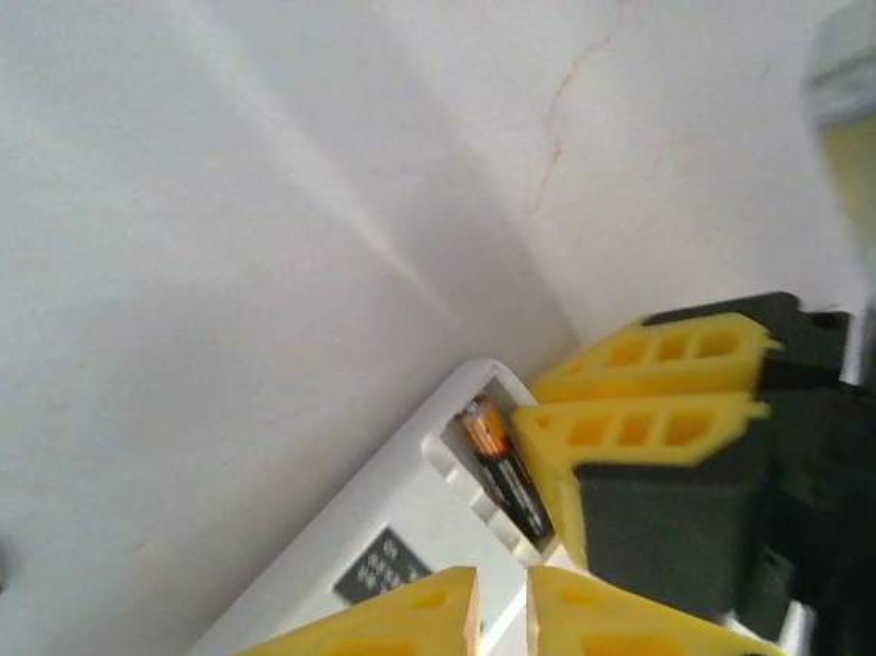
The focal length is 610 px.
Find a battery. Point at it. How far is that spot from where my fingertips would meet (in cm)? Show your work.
Where the fingertips would meet: at (503, 596), depth ≈ 9.4 cm
Battery: at (483, 426), depth ≈ 14.7 cm
Forward = object depth - fingertip depth = 14.7 - 9.4 = 5.3 cm
Right of the fingertips ≈ -0.4 cm
Down from the fingertips ≈ -2.1 cm
Total distance = sqrt(forward^2 + right^2 + down^2) = sqrt(5.3^2 + (-0.4)^2 + (-2.1)^2) = 5.7 cm
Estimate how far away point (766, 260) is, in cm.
21.5
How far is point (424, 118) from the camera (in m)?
0.15
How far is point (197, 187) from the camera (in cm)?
13.2
